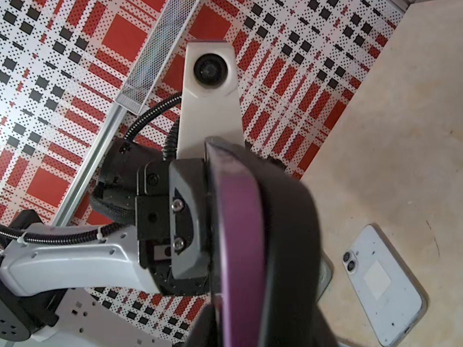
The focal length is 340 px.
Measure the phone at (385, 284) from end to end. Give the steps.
Actual span ≈ 14.1 cm
Edge pixels: (361, 232), (407, 331)
Span in the image = √((407 − 361)² + (331 − 232)²) = 109 px
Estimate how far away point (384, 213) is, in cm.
48.0
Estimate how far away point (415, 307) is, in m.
0.359
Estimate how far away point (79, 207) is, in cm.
78.2
